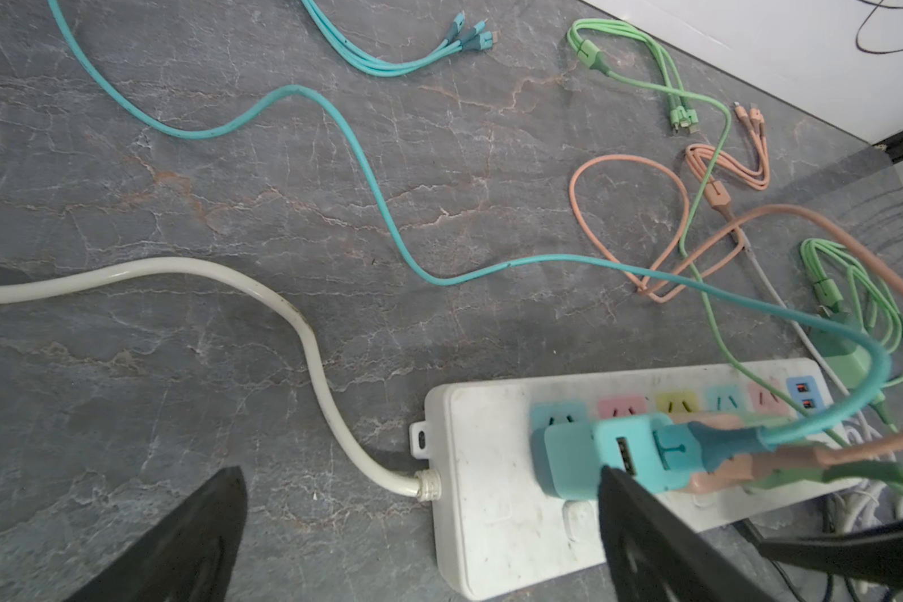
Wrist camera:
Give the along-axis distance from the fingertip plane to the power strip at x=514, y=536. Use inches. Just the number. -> 1.4
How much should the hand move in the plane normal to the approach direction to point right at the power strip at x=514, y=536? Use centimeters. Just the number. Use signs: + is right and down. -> [4.0, 8.5]
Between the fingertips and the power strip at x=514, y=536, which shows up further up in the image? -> the fingertips
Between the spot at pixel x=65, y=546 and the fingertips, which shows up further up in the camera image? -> the fingertips
